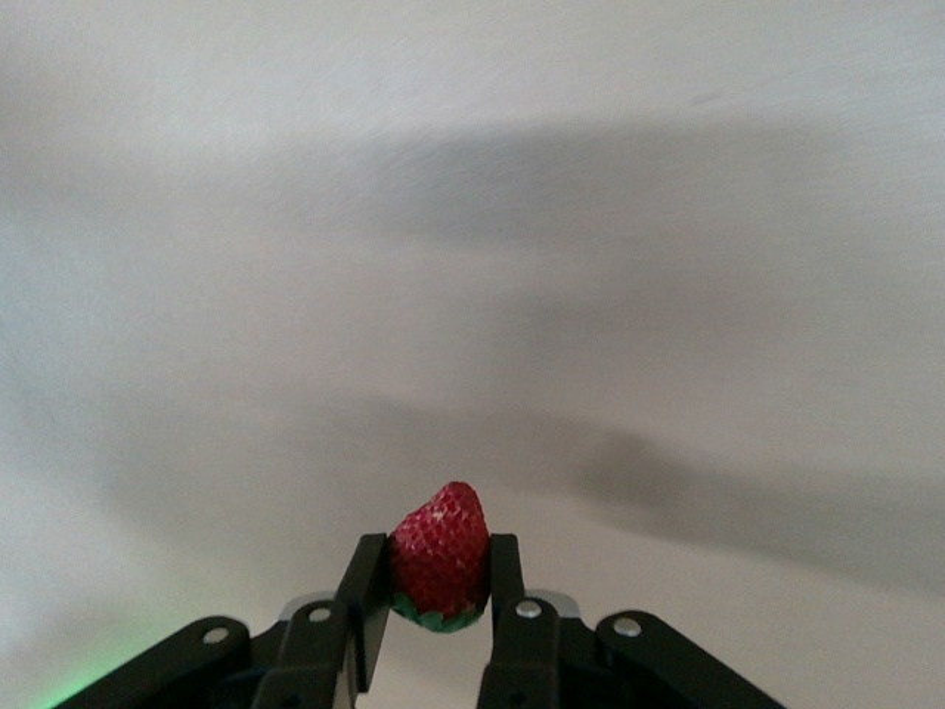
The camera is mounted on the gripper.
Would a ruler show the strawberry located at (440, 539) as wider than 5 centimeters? no
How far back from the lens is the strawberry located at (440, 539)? In camera coordinates, the strawberry located at (440, 539) has a depth of 0.140 meters.
